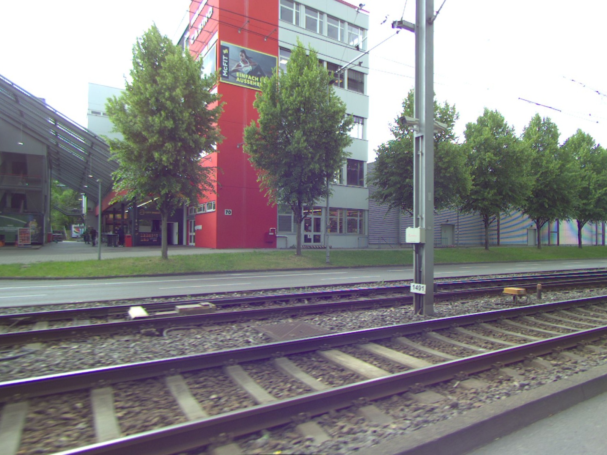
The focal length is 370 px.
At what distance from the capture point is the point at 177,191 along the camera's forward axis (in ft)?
58.6

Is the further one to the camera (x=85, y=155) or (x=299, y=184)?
(x=85, y=155)

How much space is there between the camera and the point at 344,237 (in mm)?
35081

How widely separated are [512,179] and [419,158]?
29916 mm

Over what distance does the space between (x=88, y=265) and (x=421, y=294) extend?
15.7m

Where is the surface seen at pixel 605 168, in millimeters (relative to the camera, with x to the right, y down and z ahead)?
(32863, -6233, 42521)

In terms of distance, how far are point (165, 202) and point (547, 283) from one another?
16.8 m

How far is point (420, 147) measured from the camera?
7.35 metres

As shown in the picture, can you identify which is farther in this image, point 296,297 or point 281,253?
point 281,253

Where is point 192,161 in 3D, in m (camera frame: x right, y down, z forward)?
(-5.74, -3.28, 19.01)

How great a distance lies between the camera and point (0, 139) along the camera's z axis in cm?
3313

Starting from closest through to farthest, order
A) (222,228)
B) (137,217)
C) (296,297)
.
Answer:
(296,297)
(222,228)
(137,217)

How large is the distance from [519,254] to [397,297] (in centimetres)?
3076

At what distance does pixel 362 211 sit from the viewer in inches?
1440

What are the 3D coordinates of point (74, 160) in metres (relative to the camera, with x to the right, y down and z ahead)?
(-25.34, -7.12, 40.17)

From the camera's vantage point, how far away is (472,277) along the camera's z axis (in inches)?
470

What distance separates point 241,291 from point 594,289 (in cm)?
974

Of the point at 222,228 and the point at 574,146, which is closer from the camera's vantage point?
the point at 222,228

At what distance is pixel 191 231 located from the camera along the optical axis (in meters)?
33.6

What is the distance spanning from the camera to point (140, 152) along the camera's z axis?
720 inches

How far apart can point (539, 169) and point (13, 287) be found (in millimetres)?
43443

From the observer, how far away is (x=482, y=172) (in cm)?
3272

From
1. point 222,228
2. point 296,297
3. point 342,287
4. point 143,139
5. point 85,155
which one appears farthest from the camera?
point 85,155
